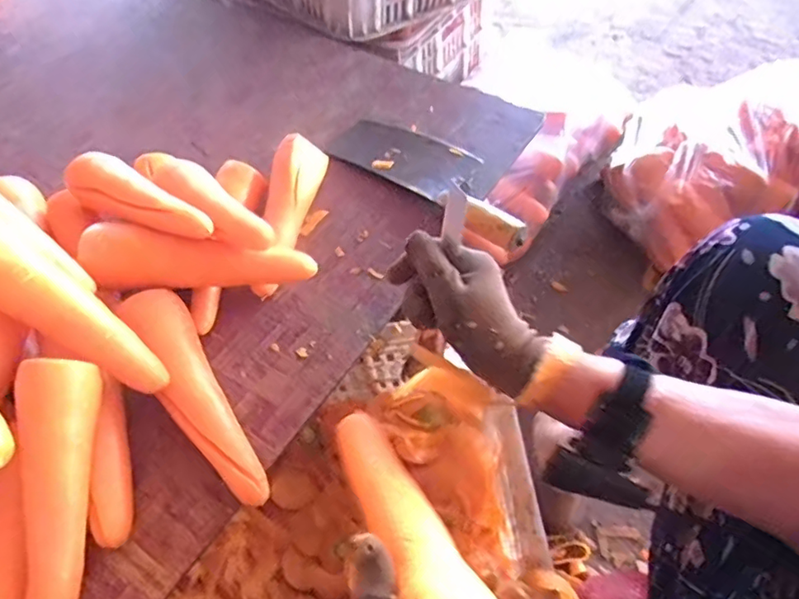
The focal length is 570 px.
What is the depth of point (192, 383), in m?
0.450
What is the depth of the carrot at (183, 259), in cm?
50.6
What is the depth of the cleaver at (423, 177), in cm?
62.0
